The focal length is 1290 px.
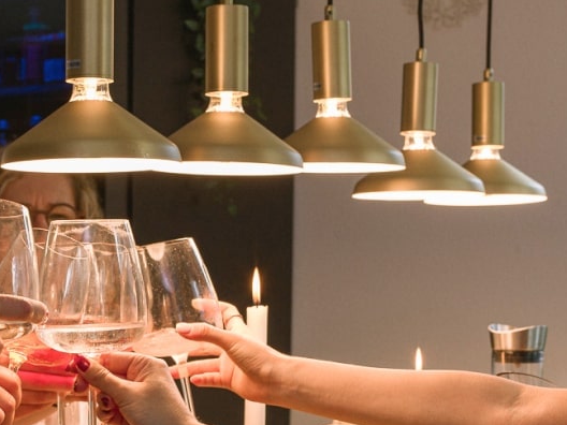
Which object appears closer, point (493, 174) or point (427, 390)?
point (427, 390)

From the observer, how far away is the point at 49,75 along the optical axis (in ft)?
12.0

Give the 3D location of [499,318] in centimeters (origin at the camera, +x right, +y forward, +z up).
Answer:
(65, 401, -32)

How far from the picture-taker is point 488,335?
4.00 meters

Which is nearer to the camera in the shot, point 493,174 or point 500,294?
point 493,174

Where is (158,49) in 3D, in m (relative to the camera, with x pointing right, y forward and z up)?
(-0.35, 3.60, 0.45)

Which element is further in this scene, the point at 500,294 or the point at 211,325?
the point at 500,294

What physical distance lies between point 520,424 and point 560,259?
230 cm

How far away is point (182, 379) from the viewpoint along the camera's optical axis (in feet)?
5.88

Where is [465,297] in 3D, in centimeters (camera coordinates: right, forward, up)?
(55, 405, -26)

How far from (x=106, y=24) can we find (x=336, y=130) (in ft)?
1.52

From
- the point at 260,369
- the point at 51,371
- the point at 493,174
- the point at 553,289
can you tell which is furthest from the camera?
the point at 553,289

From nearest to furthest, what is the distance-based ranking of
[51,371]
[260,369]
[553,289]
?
[51,371] < [260,369] < [553,289]

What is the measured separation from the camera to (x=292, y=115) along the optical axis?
4297 mm

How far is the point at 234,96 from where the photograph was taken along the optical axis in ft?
5.79

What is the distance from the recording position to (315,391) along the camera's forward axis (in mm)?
1752

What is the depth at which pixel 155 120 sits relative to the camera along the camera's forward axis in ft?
11.8

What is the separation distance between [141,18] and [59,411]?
2147mm

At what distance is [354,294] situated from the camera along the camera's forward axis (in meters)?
4.22

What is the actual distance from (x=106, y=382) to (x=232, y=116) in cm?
54

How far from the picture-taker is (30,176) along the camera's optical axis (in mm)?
2897

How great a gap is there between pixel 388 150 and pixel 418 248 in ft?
7.22

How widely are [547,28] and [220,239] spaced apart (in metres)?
1.14
